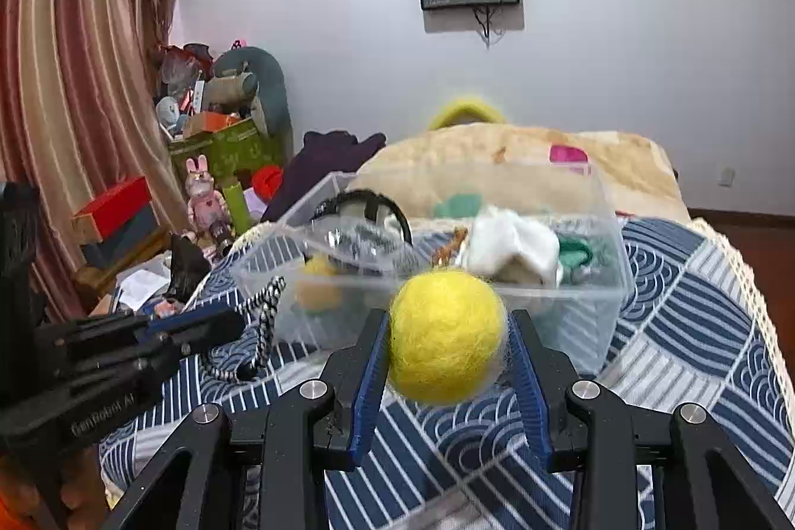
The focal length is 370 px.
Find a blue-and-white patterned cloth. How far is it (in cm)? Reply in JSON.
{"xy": [450, 514], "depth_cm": 14.2}
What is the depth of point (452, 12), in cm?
131.2
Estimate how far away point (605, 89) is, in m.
1.344
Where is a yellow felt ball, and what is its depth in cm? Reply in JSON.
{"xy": [447, 317], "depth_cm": 10.6}
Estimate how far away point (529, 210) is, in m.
0.344
